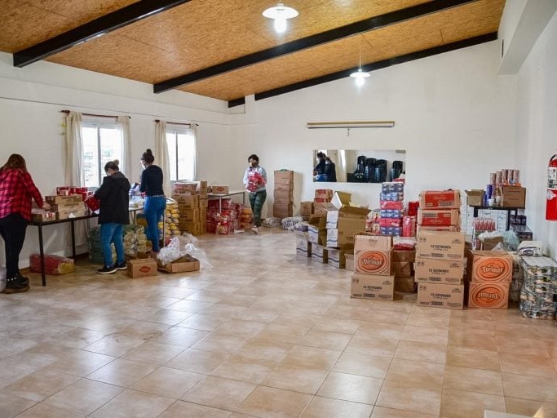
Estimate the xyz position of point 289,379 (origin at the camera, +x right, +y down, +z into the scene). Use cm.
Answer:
(7, 115, 316)

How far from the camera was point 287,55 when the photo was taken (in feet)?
26.3

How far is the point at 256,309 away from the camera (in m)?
4.66

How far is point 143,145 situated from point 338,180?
13.7 feet

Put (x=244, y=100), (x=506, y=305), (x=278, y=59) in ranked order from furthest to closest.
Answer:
(x=244, y=100)
(x=278, y=59)
(x=506, y=305)

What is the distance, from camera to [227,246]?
26.0 ft

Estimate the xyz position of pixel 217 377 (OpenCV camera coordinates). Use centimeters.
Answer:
(-42, 115, 317)

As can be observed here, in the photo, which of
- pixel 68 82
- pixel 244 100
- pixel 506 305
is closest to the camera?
pixel 506 305

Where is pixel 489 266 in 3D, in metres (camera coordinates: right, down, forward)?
(2.11, 0.57, 4.69)

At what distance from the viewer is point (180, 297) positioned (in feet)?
16.5

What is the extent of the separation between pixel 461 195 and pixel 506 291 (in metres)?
4.48

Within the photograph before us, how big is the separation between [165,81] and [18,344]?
5731 millimetres

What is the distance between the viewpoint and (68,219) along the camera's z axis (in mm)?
5765

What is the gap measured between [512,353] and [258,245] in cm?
499

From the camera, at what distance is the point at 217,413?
2.72 m

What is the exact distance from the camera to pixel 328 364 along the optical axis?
11.1ft

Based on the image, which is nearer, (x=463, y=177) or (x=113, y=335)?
(x=113, y=335)

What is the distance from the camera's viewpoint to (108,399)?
2873mm

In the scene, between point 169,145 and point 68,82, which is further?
point 169,145

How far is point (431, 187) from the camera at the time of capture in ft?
30.4

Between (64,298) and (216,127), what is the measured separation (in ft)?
20.4

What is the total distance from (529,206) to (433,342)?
3.27 meters
